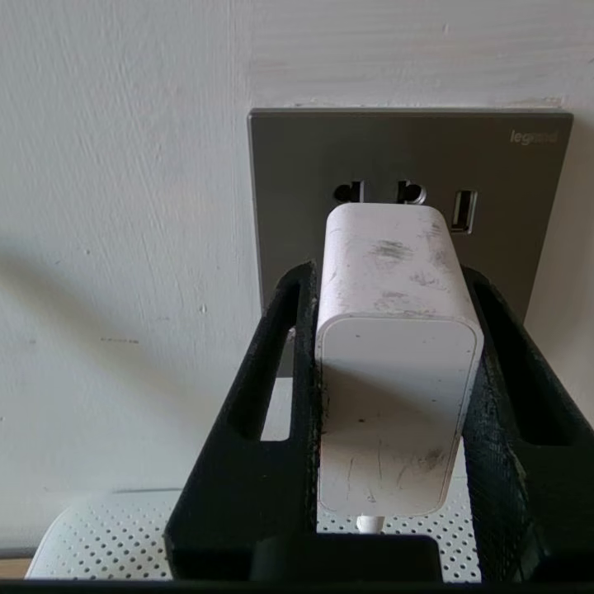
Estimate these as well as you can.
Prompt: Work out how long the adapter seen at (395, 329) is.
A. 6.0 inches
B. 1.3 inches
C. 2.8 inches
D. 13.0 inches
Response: C.

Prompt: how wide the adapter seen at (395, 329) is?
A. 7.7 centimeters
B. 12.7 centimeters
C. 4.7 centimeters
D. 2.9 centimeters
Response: D.

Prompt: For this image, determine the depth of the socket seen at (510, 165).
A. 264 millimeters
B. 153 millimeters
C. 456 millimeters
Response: B.

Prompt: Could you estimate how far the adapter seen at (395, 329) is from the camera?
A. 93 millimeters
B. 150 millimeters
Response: A.

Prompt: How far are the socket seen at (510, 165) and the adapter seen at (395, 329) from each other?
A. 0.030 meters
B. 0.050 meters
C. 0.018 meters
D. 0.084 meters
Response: D.

